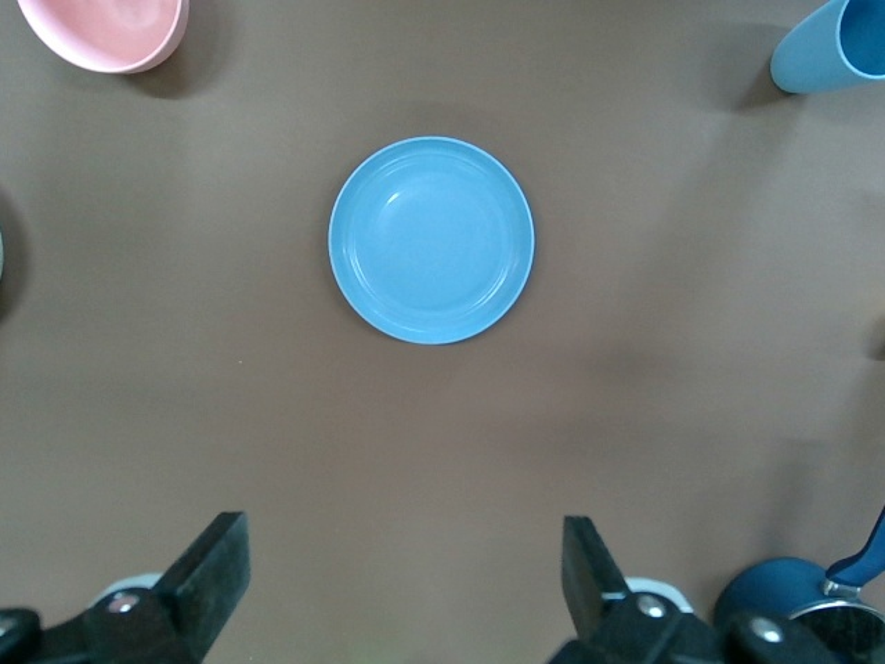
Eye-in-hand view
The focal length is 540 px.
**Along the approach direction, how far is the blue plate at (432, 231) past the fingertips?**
about 385 millimeters

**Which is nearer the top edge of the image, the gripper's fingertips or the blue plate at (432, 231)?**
the blue plate at (432, 231)

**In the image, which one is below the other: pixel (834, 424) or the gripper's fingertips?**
the gripper's fingertips

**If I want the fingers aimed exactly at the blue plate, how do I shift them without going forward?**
right by 1 millimeter, up by 118 millimeters

